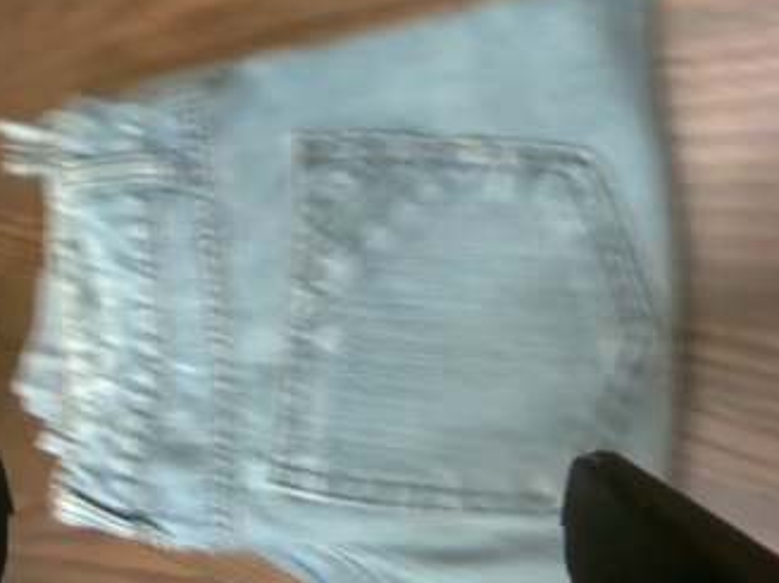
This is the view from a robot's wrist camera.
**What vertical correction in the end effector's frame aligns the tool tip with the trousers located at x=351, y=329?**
Down 104 mm.

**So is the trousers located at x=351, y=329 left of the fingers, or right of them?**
Right.

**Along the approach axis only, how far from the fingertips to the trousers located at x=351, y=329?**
193 mm.

